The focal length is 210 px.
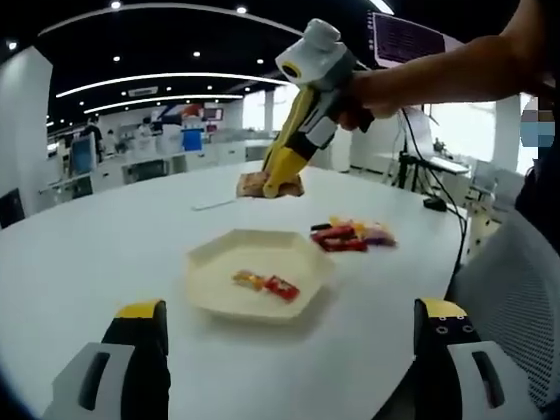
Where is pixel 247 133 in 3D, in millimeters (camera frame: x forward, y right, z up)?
(4346, -714, 1657)

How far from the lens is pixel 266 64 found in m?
4.452

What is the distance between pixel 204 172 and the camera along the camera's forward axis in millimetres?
1067

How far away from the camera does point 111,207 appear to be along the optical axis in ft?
1.919

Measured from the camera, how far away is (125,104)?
4649 mm

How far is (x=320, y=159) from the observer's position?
418.7 centimetres

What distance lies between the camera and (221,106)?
230.97 inches

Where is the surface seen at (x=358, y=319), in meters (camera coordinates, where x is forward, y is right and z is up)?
(0.224, 0.096, -0.136)

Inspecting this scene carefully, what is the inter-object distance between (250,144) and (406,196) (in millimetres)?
2814

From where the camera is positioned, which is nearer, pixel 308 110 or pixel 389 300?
pixel 308 110

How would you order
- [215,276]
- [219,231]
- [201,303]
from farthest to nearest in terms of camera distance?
[219,231] → [215,276] → [201,303]

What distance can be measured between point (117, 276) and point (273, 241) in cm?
30.0

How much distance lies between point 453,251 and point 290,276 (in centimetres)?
36.8

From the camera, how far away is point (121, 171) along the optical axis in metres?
1.802

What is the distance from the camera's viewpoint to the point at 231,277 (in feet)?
0.978

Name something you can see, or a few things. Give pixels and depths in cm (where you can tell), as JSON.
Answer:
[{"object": "white desk", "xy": [89, 258]}, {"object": "cream hexagonal tray", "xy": [255, 273], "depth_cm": 31.1}, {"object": "mesh chair", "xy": [521, 309]}]

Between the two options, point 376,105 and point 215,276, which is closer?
point 376,105

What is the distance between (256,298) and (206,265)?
10.8 centimetres
